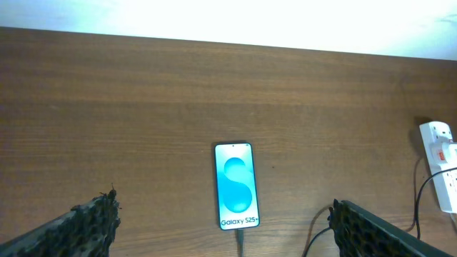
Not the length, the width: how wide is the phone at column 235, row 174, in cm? 7.5 cm
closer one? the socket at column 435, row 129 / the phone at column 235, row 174 the phone
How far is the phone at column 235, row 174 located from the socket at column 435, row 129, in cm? 50.0 cm
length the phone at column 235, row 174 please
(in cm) 15.8 cm
